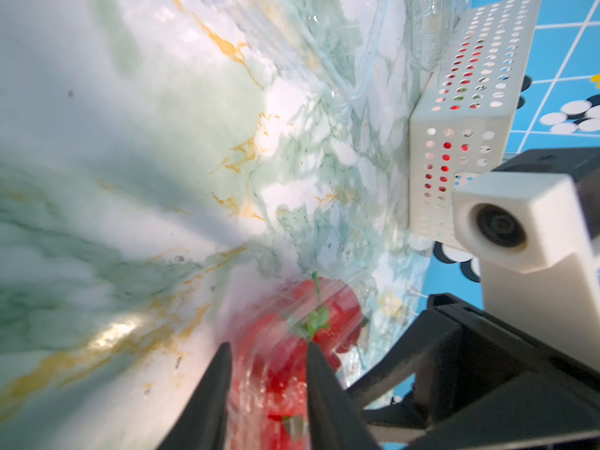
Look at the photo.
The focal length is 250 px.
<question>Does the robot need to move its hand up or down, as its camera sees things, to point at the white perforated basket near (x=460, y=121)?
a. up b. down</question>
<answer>a</answer>
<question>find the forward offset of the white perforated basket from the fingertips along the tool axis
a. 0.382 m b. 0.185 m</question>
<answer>b</answer>
